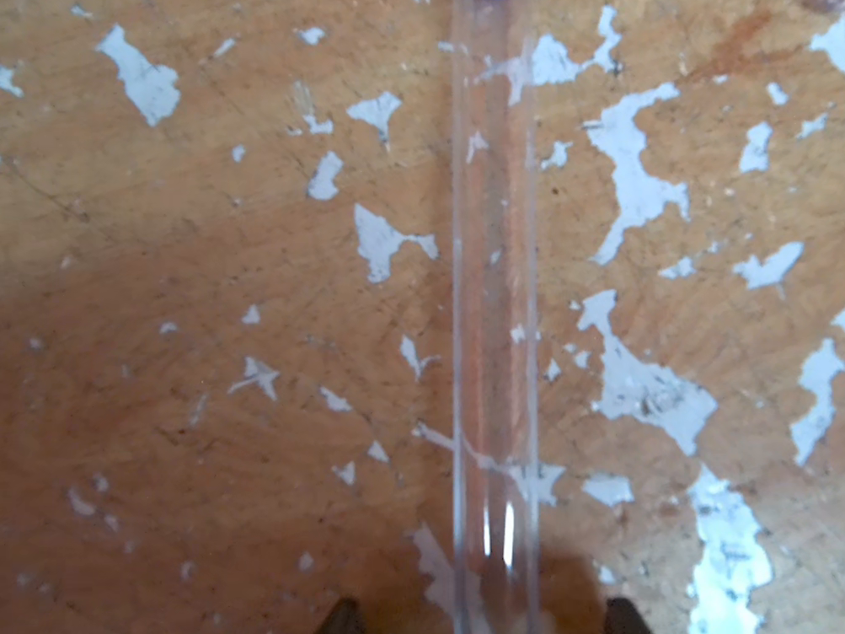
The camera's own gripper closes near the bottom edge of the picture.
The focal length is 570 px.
Tell the distance of the fingers tips to the test tube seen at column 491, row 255. Measure in centimeters. Number only.
6.0

